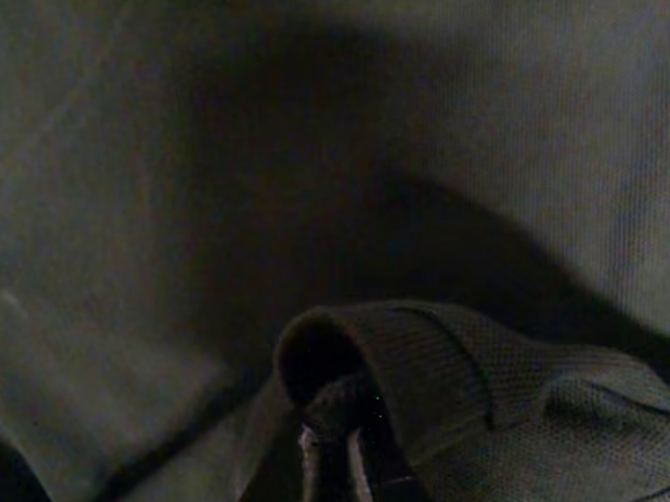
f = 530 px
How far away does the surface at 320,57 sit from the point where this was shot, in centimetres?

around 12.8 cm

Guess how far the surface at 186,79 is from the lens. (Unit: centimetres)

around 13.6 cm

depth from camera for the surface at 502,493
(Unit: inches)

around 4.8 in

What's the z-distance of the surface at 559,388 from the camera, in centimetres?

around 11.7 cm

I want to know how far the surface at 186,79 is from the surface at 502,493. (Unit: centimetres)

around 12.8 cm

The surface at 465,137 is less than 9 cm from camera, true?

no

